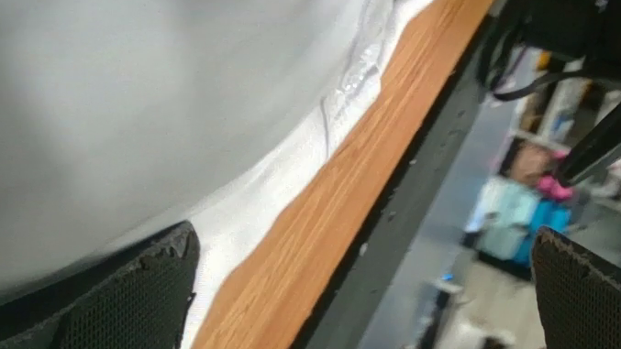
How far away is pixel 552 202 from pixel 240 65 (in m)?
4.257

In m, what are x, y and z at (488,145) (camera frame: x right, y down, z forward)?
(0.226, -0.037, 0.736)

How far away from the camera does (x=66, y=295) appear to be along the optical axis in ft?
0.325

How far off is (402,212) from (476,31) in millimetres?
147

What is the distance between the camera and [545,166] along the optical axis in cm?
414.6

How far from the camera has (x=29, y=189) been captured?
0.104m

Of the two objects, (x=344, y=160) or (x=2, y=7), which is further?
(x=344, y=160)

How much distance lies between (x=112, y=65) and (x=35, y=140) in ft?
0.061

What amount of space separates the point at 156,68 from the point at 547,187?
4.286m

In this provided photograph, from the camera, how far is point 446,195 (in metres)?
0.562

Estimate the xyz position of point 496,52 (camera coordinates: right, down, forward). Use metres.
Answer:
(0.151, -0.099, 0.470)

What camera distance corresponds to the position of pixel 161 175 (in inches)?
5.40

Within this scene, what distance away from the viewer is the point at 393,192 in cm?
37.3

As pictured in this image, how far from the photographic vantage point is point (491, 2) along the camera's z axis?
0.437m

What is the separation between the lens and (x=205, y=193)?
161mm

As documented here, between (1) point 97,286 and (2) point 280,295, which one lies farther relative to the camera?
(2) point 280,295

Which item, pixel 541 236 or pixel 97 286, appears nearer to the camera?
pixel 97 286

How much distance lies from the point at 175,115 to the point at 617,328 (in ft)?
0.311

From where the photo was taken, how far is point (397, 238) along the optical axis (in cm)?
43.4

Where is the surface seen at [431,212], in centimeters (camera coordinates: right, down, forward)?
(11.0, 3.4, 53.0)

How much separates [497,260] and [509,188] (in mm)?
522

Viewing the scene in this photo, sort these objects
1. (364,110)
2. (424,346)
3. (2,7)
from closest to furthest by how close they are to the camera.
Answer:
(2,7)
(364,110)
(424,346)

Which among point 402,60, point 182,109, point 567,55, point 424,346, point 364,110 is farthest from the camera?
point 424,346
